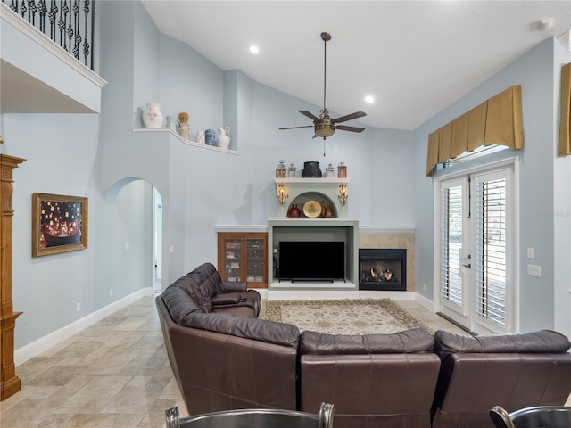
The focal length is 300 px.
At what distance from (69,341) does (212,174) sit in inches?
137

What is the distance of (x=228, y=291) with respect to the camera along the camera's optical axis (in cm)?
448

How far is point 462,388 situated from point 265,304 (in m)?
4.20

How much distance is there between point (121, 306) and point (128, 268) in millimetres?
664

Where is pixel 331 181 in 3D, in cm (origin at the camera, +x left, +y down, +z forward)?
(-95, -67, 620)

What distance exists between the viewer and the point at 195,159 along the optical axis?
18.5 feet

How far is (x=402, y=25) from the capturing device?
132 inches

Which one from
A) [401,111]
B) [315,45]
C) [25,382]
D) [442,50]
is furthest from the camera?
[401,111]

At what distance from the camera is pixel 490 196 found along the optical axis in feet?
12.8

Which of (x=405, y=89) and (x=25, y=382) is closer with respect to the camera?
(x=25, y=382)

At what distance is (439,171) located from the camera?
5156 millimetres

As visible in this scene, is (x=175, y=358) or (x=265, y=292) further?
(x=265, y=292)

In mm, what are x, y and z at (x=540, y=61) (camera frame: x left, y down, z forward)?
(-2585, -1553, 3039)

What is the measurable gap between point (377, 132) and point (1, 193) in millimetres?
6160

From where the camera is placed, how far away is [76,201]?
4.18 meters

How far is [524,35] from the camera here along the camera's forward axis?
2.98m

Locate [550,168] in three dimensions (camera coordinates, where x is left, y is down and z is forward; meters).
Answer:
(-2.62, -0.45, 2.96)

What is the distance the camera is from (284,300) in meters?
5.98

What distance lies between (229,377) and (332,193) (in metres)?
4.78

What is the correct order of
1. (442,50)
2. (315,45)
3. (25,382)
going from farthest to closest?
(315,45) → (442,50) → (25,382)

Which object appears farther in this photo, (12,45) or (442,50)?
(442,50)

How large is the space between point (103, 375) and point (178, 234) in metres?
2.49

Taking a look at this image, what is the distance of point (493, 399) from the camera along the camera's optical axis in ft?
6.00
